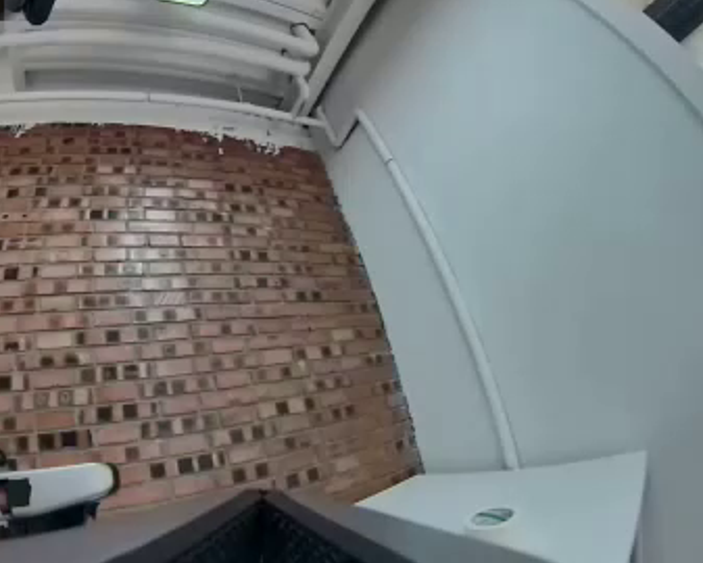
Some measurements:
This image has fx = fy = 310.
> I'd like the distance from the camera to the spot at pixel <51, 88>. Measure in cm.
~111.7 cm
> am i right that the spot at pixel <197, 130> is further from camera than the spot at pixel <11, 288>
yep
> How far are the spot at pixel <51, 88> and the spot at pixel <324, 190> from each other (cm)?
~160.9 cm
